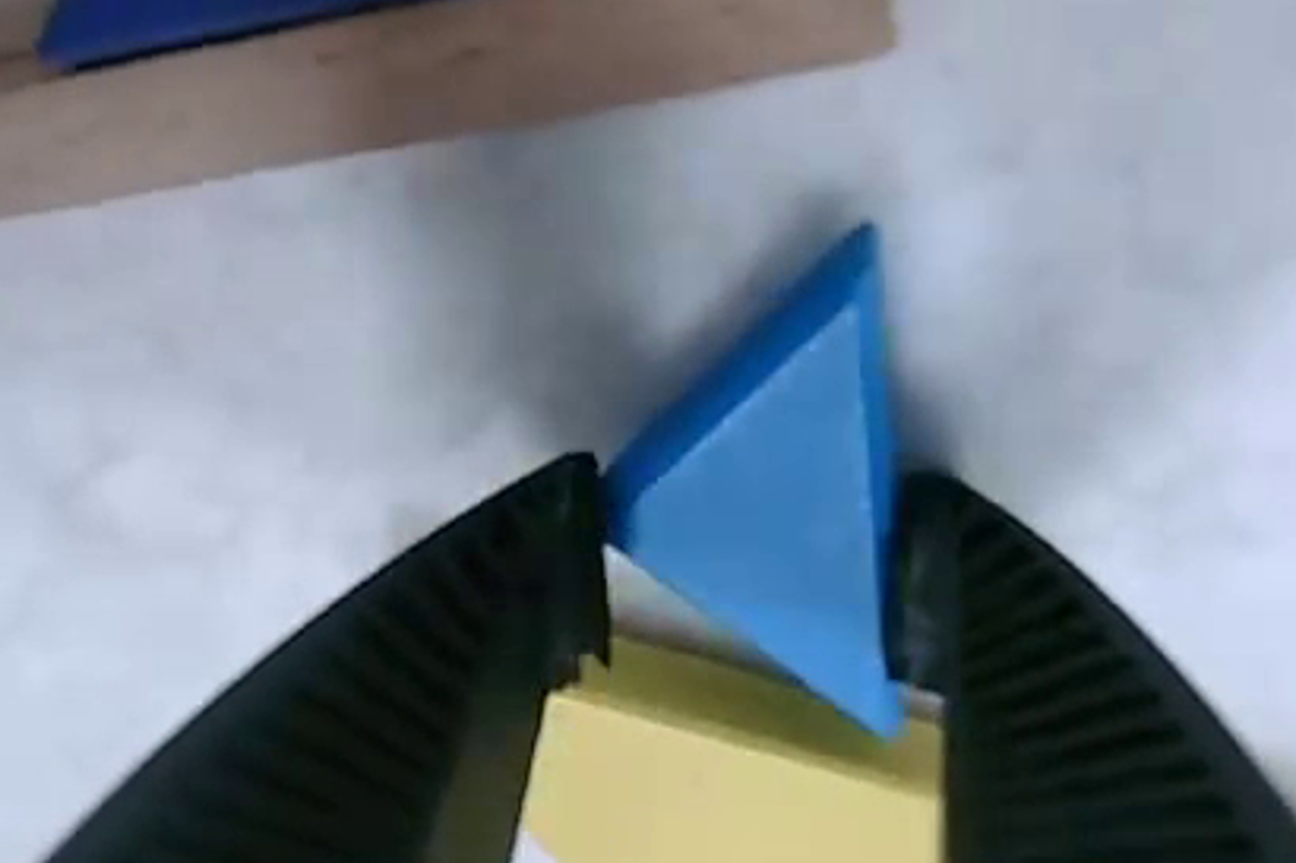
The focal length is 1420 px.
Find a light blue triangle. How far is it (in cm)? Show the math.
Location: (753, 497)
Opposite edges: (611, 486), (892, 480)
Size in pixels = √((892 − 611)² + (486 − 480)²) = 281 px
Physical size ≈ 2.2 cm
Distance from the camera = focal length × physical size / size in pixels = 1420 × 2.2 / 281 = 11.1 cm
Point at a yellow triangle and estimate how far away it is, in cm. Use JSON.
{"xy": [753, 836], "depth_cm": 13.0}
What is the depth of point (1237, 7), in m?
0.09
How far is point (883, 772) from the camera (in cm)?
12.5
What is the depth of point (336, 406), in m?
0.12
